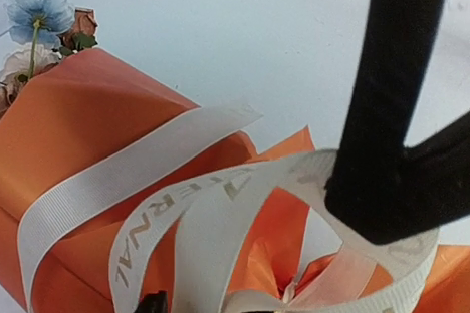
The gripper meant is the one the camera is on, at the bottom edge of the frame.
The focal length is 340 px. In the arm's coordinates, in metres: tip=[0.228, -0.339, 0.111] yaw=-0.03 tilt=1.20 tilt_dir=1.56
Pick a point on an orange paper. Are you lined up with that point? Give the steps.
Orange paper: at (65, 127)
Going straight down, the gripper lands at: (208, 304)
Offset right in the picture ≈ -0.065 m
Offset up in the picture ≈ 0.077 m
Picture right, in the arm's axes = (cos(yaw), sin(yaw)) = (cos(-0.03), sin(-0.03)) = (1.000, -0.030)
Picture up, in the arm's axes = (-sin(yaw), cos(yaw)) = (0.030, 1.000)
Move = offset right * picture right + offset up * picture up = -0.065 * (1.000, -0.030) + 0.077 * (0.030, 1.000) = (-0.063, 0.079) m
Target = tip + move = (0.228, -0.339) + (-0.063, 0.079) = (0.165, -0.260) m
Length of the move = sqrt((-0.063)^2 + 0.079^2) = 0.101 m
Lined up (within 0.02 m)? 0.101 >= 0.02, so no
